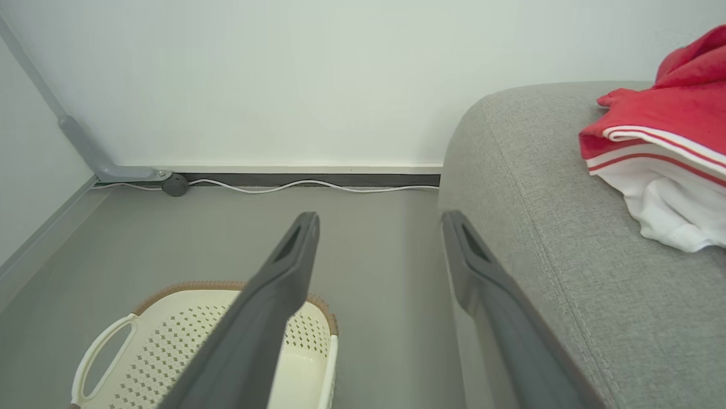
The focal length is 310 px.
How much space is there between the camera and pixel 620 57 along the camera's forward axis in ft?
1.629

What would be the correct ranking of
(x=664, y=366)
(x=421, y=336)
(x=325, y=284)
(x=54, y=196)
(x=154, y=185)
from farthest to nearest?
(x=154, y=185)
(x=54, y=196)
(x=325, y=284)
(x=421, y=336)
(x=664, y=366)

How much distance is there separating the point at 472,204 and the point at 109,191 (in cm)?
87.8

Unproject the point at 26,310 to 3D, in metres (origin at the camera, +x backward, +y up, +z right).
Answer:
(-0.561, -0.195, -0.616)

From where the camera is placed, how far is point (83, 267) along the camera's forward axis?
622mm

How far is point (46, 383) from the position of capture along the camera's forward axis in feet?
1.538

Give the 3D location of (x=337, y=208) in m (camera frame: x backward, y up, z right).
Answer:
(-0.689, -0.009, -0.056)

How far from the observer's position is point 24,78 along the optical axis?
572mm

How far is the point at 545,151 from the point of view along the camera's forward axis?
291 mm

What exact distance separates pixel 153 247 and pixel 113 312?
0.140 meters

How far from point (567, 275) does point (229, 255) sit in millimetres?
573

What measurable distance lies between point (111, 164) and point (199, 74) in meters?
0.357

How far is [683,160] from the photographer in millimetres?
184

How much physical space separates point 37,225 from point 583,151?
90.2cm

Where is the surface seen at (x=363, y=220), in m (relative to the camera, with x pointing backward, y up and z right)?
(-0.658, -0.032, 0.001)

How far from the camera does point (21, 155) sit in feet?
1.890

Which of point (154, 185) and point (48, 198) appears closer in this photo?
point (48, 198)

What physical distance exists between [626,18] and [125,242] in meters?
1.000

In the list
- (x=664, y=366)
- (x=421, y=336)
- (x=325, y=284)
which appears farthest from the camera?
(x=325, y=284)

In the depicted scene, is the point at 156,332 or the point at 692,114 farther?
the point at 156,332

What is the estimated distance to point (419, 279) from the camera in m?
0.548

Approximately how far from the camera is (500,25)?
48.6 centimetres
